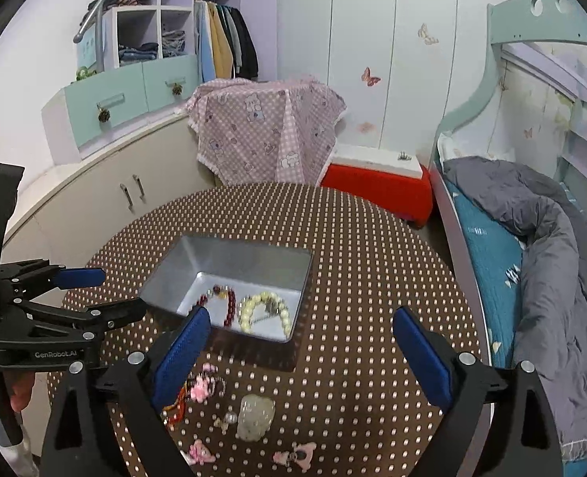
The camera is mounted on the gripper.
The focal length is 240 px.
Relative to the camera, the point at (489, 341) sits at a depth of 46.9 centimetres.
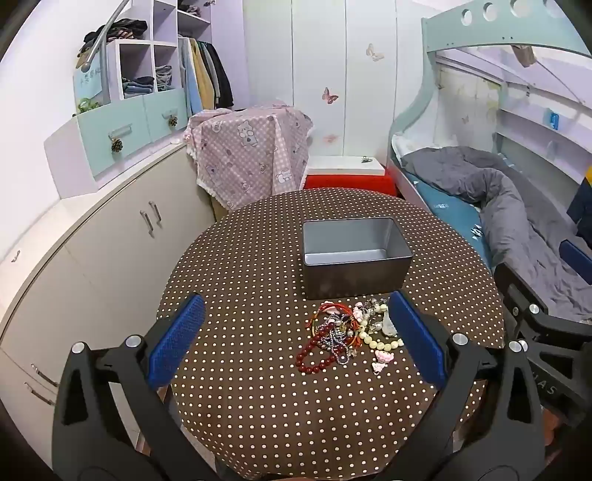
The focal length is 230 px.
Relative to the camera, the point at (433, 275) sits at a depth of 31.8 centimetres.
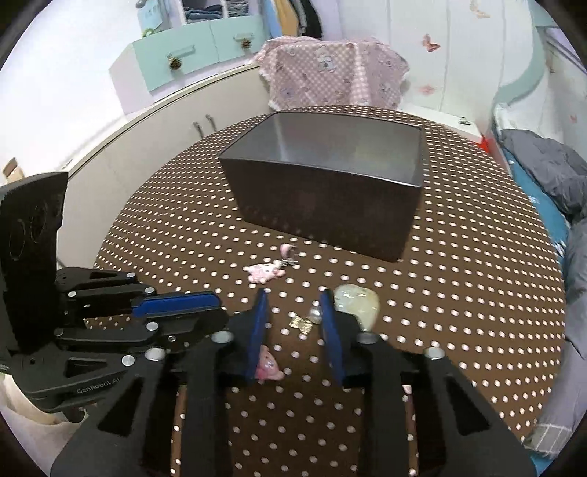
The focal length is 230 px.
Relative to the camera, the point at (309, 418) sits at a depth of 9.7 centimetres.
